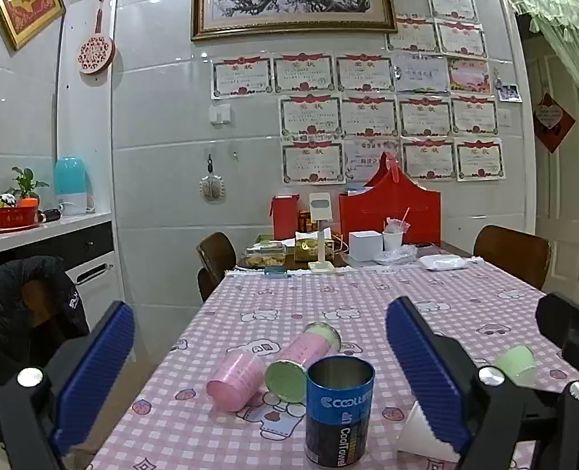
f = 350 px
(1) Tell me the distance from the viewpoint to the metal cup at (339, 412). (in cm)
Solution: It's about 29.4 cm away.
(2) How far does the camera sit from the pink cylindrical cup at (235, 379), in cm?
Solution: The pink cylindrical cup at (235, 379) sits about 41.4 cm away.
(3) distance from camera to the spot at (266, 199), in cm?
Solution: I'd estimate 156.9 cm.
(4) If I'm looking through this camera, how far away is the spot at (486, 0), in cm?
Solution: The depth is 136.1 cm.
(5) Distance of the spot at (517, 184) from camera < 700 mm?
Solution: no
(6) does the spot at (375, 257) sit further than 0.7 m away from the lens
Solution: yes
